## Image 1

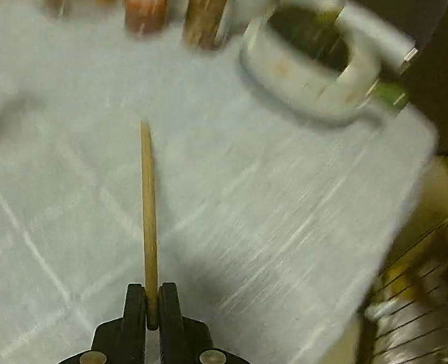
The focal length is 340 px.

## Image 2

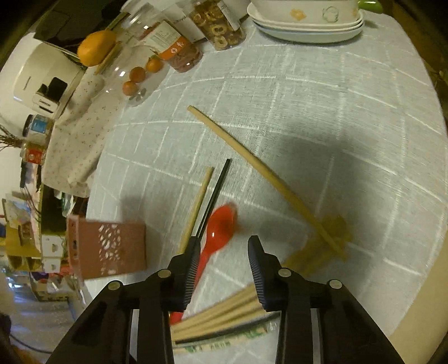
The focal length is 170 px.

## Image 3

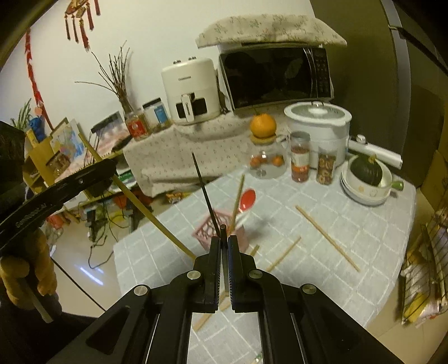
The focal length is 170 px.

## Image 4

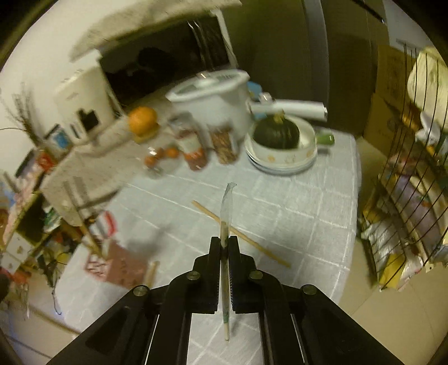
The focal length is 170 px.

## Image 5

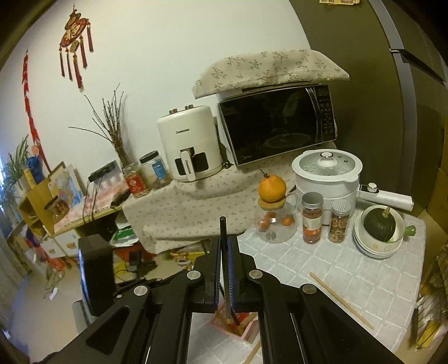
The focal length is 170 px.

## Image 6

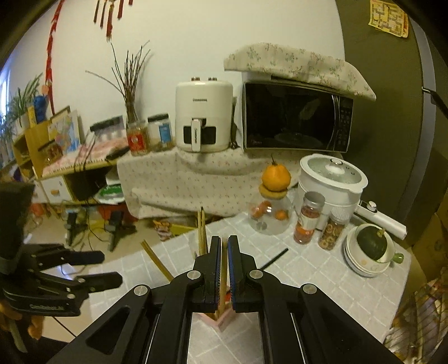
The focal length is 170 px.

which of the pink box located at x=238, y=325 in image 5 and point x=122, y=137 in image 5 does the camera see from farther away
Point x=122, y=137 in image 5.
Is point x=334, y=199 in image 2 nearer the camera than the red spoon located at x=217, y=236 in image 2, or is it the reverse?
Point x=334, y=199 in image 2.
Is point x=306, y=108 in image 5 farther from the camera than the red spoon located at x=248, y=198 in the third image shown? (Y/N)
Y.
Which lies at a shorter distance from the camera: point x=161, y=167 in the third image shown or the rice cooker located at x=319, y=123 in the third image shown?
The rice cooker located at x=319, y=123 in the third image shown.
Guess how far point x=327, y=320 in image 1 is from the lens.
10.1 inches.
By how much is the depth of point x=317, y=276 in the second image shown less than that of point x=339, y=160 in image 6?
14.6 inches.
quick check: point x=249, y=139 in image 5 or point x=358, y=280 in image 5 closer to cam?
Point x=358, y=280 in image 5.
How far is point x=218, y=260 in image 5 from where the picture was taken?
3.8 inches.
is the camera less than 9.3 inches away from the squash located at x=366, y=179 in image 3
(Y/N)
N.
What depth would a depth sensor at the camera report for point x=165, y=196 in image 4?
16.2 inches.
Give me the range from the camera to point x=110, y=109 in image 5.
27.1 inches.
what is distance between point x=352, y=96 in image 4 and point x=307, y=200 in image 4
22.8 inches.
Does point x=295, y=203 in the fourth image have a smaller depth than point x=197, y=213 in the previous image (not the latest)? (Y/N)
Y.
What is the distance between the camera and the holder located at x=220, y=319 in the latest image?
8.5 inches.
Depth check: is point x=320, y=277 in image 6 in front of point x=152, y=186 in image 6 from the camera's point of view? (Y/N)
Y.
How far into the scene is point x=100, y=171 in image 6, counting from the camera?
31.6 inches.
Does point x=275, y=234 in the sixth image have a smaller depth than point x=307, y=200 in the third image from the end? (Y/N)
N.
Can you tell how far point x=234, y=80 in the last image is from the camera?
28.3 inches.
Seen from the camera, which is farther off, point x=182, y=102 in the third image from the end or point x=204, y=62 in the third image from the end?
Point x=204, y=62 in the third image from the end.
